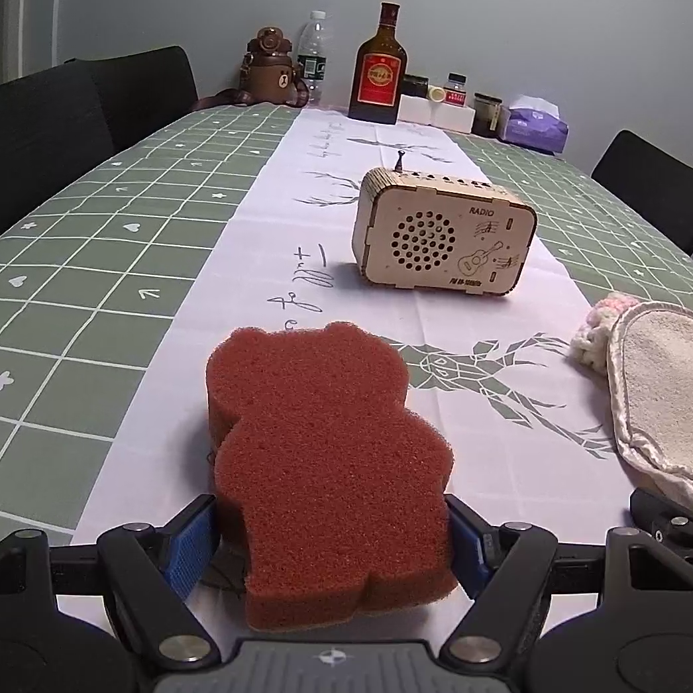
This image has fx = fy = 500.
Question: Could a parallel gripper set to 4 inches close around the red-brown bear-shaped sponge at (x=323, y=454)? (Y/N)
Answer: Y

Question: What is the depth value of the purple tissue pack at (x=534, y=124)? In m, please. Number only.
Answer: 0.905

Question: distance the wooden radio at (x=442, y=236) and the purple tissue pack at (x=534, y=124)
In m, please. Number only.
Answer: 0.859

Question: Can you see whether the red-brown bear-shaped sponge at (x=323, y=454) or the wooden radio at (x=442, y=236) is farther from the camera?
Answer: wooden radio

